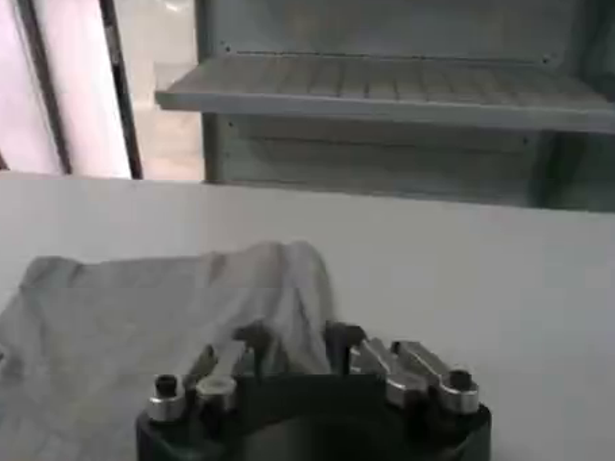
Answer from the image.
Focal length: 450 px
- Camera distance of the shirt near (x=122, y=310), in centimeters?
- Approximately 23.8 cm.
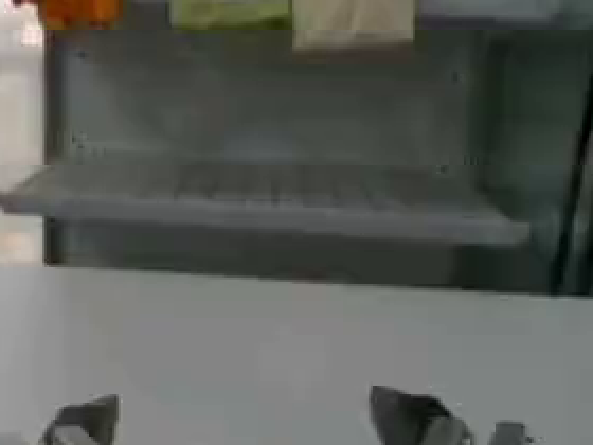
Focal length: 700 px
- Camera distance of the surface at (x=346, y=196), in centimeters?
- Approximately 130.8 cm.
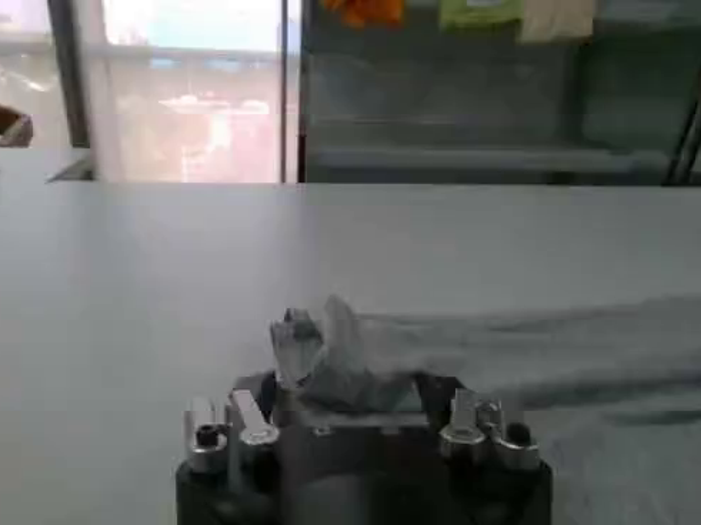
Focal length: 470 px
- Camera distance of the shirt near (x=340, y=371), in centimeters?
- Approximately 21.8 cm.
